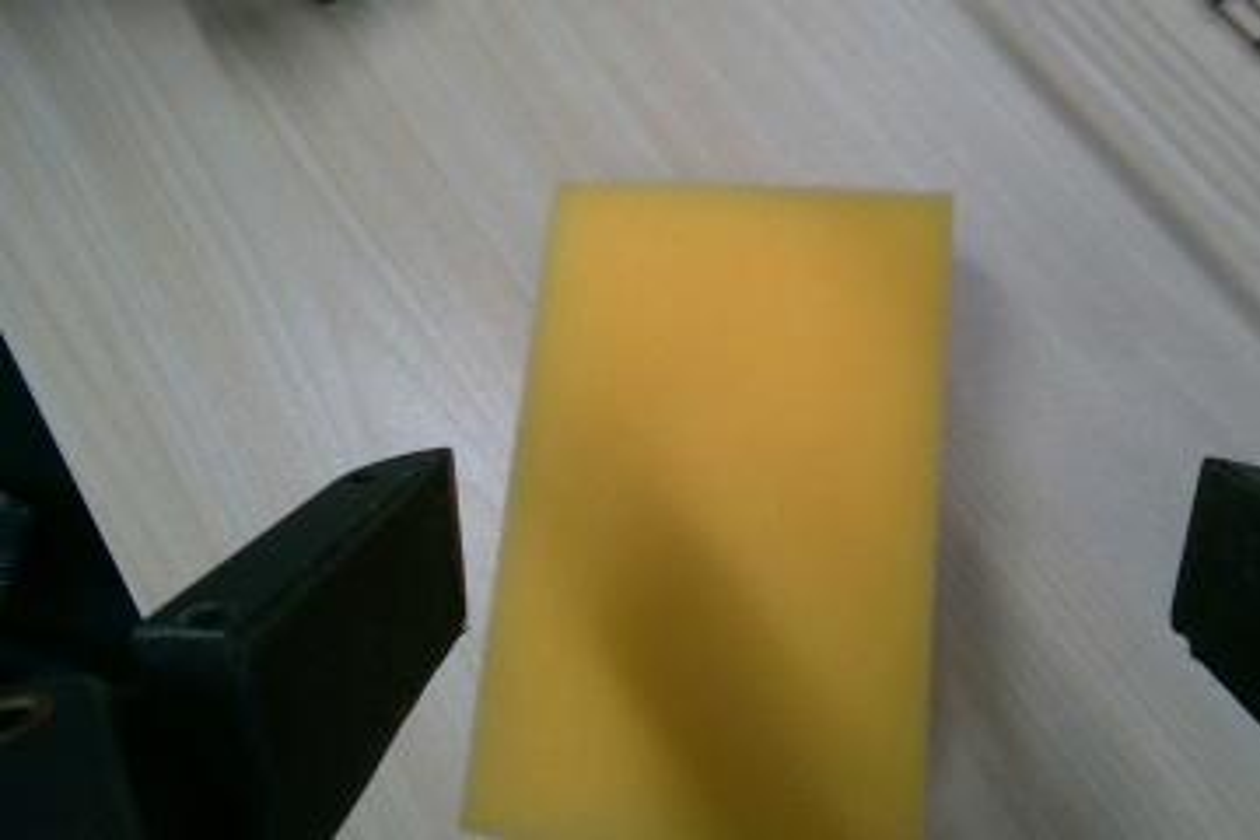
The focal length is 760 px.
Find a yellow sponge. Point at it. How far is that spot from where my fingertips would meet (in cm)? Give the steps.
Where the fingertips would meet: at (800, 464), depth ≈ 11.2 cm
Yellow sponge: at (701, 687), depth ≈ 11.4 cm
Ahead = object depth - fingertip depth = 11.4 - 11.2 = 0.2 cm
Right of the fingertips ≈ -1.5 cm
Down from the fingertips ≈ 3.4 cm
Distance = sqrt(ahead^2 + right^2 + down^2) = sqrt(0.2^2 + (-1.5)^2 + 3.4^2) = 3.7 cm
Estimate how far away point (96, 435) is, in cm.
17.4
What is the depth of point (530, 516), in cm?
12.3
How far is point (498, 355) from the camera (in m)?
0.163
